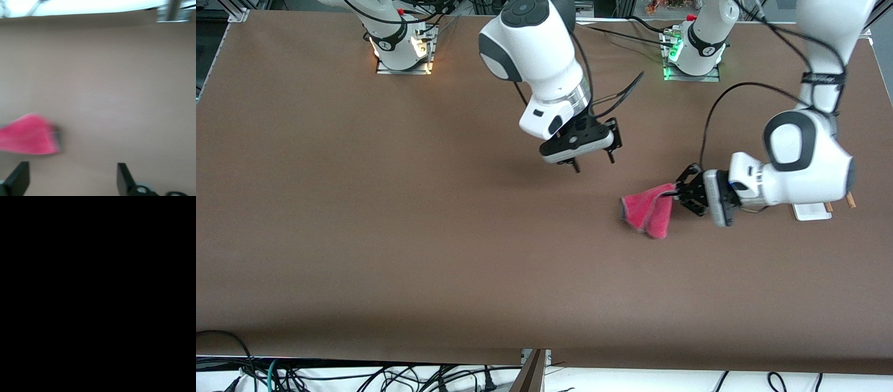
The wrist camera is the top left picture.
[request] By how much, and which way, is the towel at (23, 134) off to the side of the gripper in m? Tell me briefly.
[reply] 0.150 m left to line up with the towel at (23, 134).
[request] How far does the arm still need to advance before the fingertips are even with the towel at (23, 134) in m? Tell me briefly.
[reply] Something like 0.277 m.
